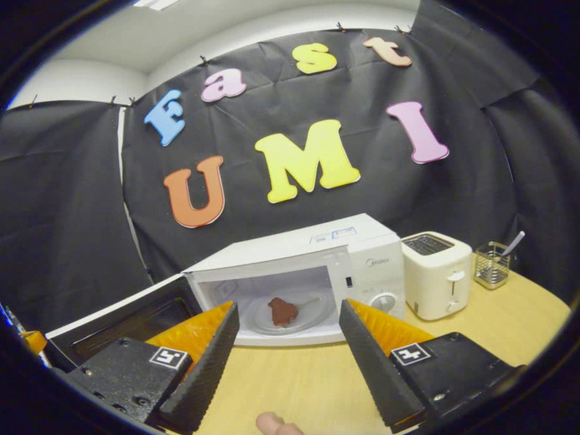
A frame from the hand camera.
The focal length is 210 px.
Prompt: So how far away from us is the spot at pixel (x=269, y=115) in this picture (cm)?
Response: ~76.2 centimeters.

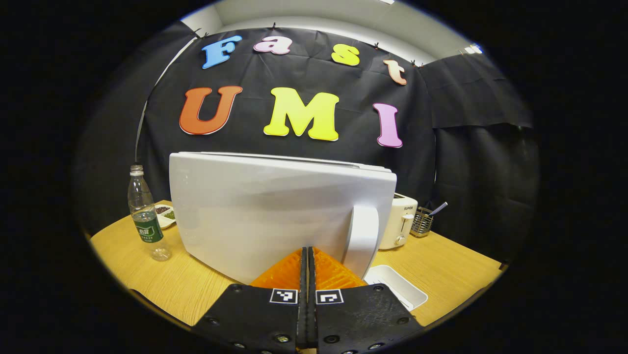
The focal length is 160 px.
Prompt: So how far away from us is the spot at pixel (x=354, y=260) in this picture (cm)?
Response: ~11.7 centimeters.

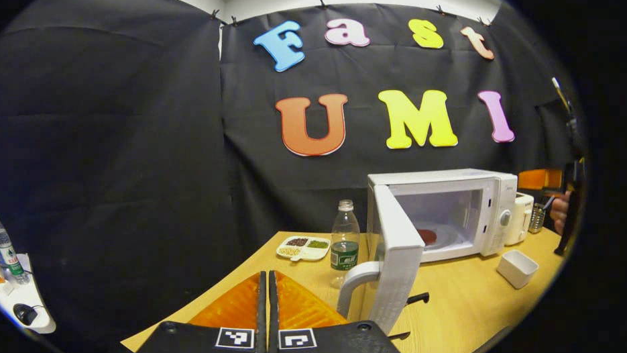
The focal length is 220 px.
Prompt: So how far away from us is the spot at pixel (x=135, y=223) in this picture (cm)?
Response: ~50.8 centimeters.

